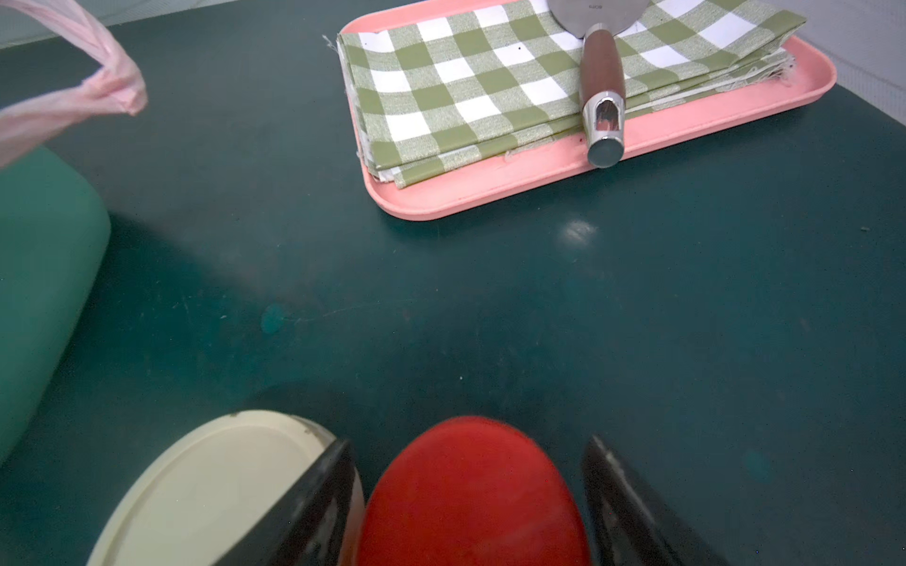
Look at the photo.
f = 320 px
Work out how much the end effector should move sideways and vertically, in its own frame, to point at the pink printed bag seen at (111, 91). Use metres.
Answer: Left 0.116 m, up 0.092 m
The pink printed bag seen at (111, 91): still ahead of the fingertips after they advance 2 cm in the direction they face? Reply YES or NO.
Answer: YES
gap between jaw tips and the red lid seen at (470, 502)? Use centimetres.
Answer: About 1.6 cm
